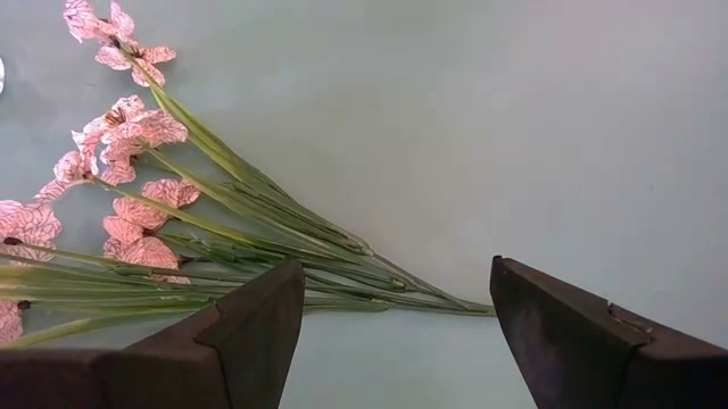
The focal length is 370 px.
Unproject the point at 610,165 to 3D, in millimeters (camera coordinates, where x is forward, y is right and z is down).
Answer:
(243, 162, -28)

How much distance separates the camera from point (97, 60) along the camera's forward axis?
0.19m

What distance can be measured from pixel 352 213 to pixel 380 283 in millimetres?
41

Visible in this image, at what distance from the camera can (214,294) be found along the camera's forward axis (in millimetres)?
172

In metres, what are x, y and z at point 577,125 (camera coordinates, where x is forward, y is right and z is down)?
(0.245, 0.141, -0.055)

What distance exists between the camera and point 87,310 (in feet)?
0.51

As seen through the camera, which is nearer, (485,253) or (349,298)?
(349,298)

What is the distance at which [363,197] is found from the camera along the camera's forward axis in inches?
8.07

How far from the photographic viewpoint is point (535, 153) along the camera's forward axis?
23.3 cm

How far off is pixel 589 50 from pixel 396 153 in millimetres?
173

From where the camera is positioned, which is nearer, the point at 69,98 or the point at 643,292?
the point at 69,98

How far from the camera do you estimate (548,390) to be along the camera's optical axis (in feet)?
0.26

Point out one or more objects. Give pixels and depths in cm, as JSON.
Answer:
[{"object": "white-pink spray", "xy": [138, 205], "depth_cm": 17.0}]

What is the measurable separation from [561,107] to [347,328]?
0.656ft

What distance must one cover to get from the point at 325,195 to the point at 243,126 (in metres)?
0.06

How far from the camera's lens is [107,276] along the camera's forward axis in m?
0.16

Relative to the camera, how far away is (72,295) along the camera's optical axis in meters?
0.15

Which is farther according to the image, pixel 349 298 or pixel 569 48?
pixel 569 48
